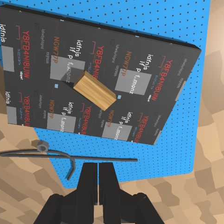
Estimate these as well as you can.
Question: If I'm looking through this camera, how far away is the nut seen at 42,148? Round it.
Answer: It's roughly 36cm from the lens.

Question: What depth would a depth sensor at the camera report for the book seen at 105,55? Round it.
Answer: About 25cm from the camera.

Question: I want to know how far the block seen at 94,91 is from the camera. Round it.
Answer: Close to 26cm.

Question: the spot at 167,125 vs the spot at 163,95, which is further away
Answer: I think the spot at 167,125.

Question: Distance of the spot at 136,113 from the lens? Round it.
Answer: 30cm.

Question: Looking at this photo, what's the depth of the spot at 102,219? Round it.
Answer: About 52cm.

